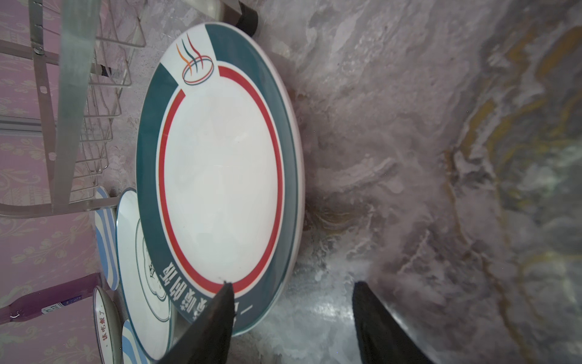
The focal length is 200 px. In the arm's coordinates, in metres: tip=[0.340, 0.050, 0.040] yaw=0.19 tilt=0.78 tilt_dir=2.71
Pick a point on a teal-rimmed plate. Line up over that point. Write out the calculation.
Teal-rimmed plate: at (220, 176)
Spot straight below the gripper: (321, 270)
Error right in the image ≈ -0.084 m
Error up in the image ≈ 0.049 m
Image right, in the arm's axes = (cos(yaw), sin(yaw)) = (cos(0.19), sin(0.19)) = (0.982, 0.189)
Image up, in the arm's axes = (-sin(yaw), cos(yaw)) = (-0.189, 0.982)
Move = error right · image right + error up · image up = -0.084 · (0.982, 0.189) + 0.049 · (-0.189, 0.982) = (-0.092, 0.032) m
Goal = tip + move = (0.340, 0.050) + (-0.092, 0.032) = (0.248, 0.082) m
Length of the move = √((-0.092)² + 0.032²) = 0.097 m
Lined up before moving (within 0.02 m)? 0.097 ≥ 0.02, so no
